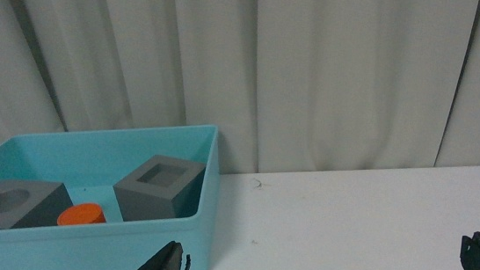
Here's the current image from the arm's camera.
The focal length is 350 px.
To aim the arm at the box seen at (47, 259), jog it 26 centimetres left and 20 centimetres down.
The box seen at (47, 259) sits 37 centimetres from the camera.
